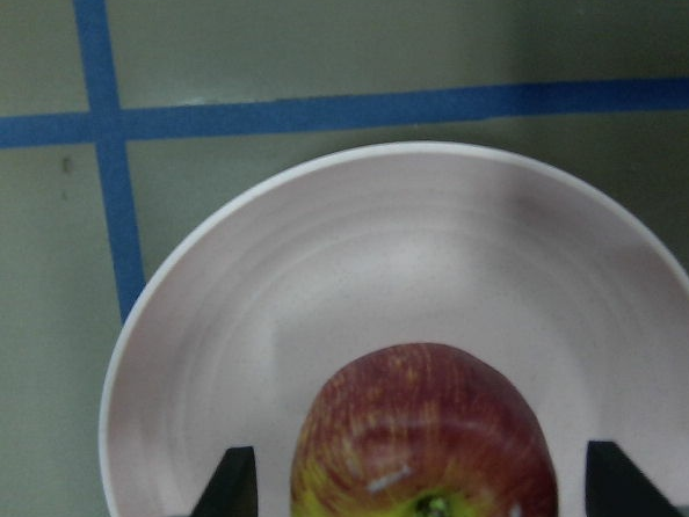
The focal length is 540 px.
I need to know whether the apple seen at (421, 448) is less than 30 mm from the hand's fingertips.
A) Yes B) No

B

